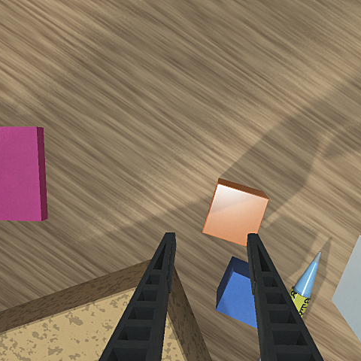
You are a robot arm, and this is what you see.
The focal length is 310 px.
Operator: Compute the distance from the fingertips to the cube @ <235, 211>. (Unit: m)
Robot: Approximately 0.018 m.
